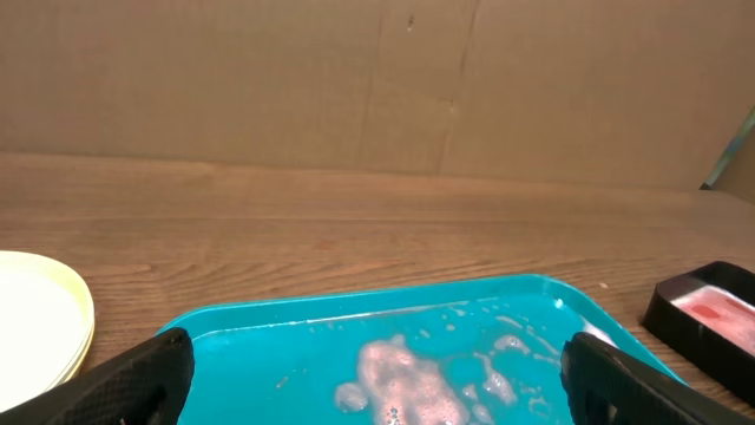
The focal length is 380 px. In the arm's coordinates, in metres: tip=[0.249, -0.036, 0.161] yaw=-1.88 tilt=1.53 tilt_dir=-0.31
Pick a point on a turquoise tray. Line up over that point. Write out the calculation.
Turquoise tray: at (297, 366)
Going straight down, the gripper lands: below the picture
Error right in the picture ~ -0.030 m
Error up in the picture ~ 0.131 m
Picture right, in the arm's axes = (cos(yaw), sin(yaw)) = (cos(-1.88), sin(-1.88)) = (-0.304, -0.953)
Picture up, in the arm's axes = (-sin(yaw), cos(yaw)) = (0.953, -0.304)
Move = error right * picture right + error up * picture up = -0.030 * (-0.304, -0.953) + 0.131 * (0.953, -0.304) = (0.134, -0.011) m
Goal = tip + move = (0.249, -0.036) + (0.134, -0.011) = (0.383, -0.047) m
Distance to move = sqrt(0.134**2 + (-0.011)**2) = 0.134 m
Lined up to begin with (within 0.02 m)? 0.134 >= 0.02, so no
